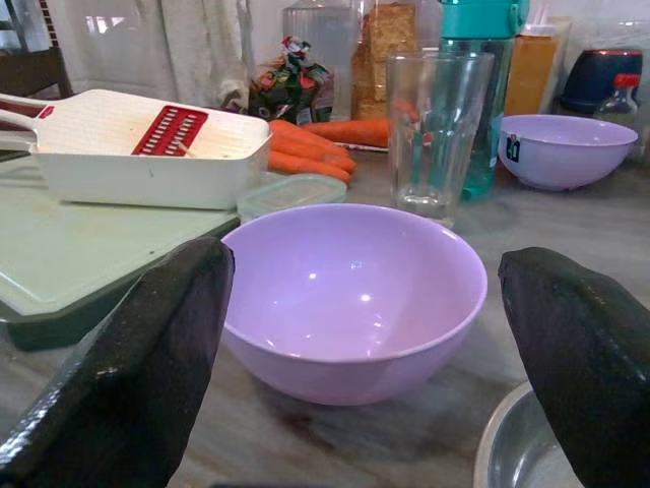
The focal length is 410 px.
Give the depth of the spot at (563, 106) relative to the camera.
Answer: 0.529 metres.
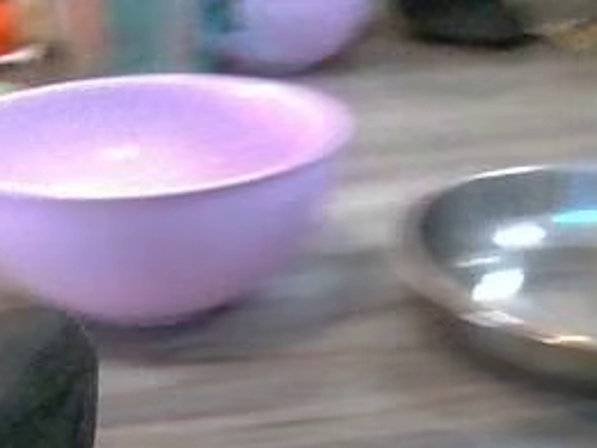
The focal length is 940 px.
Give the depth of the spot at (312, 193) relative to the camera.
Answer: 0.304 metres.
